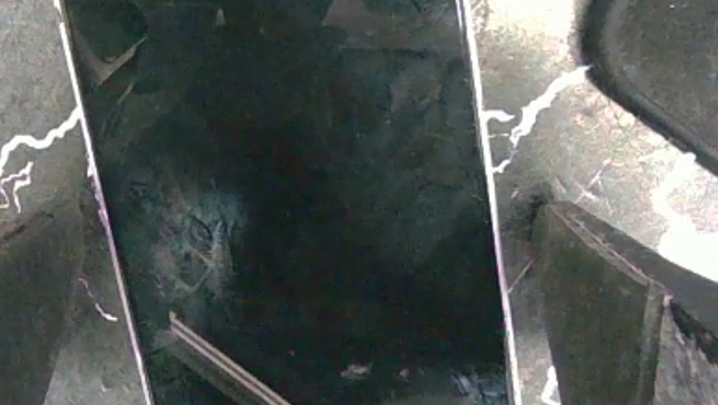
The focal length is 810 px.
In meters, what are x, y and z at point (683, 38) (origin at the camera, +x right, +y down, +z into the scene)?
(0.058, -0.029, 0.142)

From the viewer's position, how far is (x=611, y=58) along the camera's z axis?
0.142m

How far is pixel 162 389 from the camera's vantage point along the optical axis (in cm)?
16.3

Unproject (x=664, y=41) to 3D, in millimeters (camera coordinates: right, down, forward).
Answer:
(55, -29, 143)

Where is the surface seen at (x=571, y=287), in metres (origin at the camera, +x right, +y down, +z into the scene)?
(0.033, 0.013, 0.129)

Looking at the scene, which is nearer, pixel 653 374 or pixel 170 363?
pixel 653 374

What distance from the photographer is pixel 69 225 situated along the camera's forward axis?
0.149 metres

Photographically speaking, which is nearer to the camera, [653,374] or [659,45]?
[653,374]

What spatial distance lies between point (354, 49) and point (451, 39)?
0.017 metres

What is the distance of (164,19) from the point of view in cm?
14.0

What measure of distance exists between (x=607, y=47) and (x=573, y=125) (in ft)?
0.052

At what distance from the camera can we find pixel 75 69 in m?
0.146

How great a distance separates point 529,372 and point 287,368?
4.7cm

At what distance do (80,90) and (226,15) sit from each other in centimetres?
3.1

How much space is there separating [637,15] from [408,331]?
72 mm

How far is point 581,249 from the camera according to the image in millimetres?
124

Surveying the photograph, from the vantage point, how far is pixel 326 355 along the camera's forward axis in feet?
0.520

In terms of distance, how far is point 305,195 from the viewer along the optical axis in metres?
0.149

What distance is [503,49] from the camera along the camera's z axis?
14.6cm

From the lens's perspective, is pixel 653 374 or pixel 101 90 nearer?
pixel 653 374

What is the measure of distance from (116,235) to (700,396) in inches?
4.23
